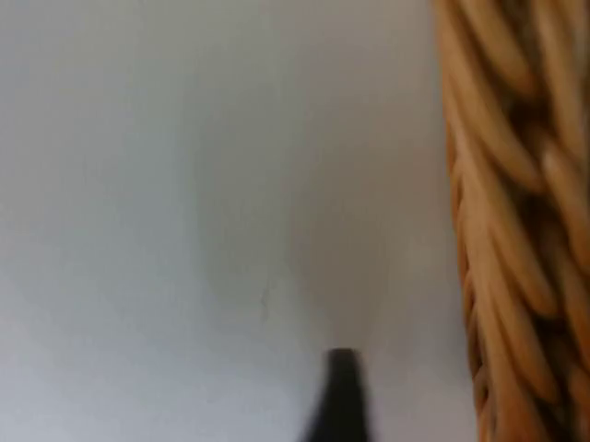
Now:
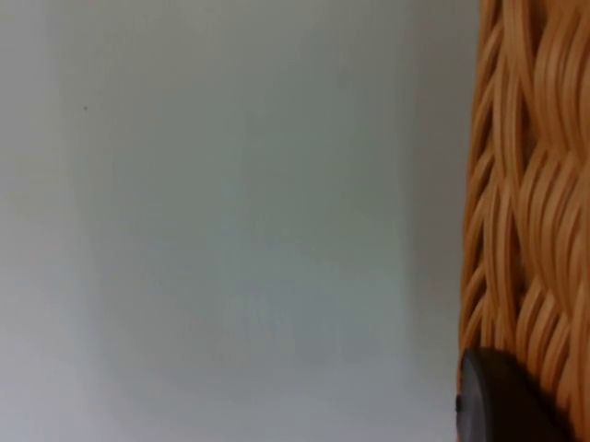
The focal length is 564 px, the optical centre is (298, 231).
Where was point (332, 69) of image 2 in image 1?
out of view
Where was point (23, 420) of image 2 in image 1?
out of view
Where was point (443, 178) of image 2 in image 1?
out of view
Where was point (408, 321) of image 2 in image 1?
out of view
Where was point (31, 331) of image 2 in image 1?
out of view
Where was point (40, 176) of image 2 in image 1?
out of view
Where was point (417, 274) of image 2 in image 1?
out of view
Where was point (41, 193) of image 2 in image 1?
out of view
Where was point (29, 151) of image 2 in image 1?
out of view
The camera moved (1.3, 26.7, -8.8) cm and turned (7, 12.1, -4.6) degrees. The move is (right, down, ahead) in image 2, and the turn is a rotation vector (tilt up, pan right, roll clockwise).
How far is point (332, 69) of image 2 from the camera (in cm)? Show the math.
Same point in image 1: out of view, so can't triangulate
Depth ≈ 26.2 cm
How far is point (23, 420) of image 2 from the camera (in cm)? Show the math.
Same point in image 1: out of view, so can't triangulate
Depth ≈ 23.1 cm
